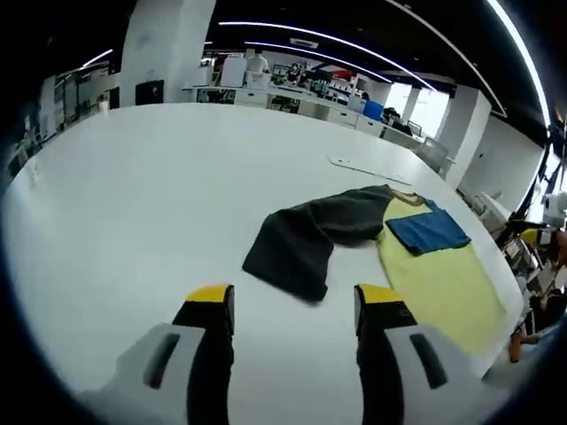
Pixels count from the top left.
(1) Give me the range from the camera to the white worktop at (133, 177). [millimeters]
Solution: 284 mm.
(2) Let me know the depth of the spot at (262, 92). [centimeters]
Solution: 187.7 cm.
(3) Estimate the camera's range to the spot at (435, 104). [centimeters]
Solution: 340.6 cm.
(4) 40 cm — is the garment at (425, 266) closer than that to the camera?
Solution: Yes.
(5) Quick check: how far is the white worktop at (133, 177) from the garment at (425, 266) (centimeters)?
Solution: 58.3 cm.
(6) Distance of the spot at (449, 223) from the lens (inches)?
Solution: 14.5 in.
